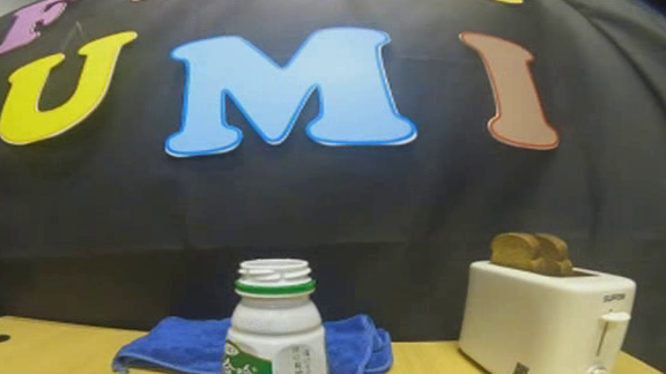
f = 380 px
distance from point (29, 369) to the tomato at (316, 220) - No tomato in this image
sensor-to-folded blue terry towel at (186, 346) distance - 14 inches
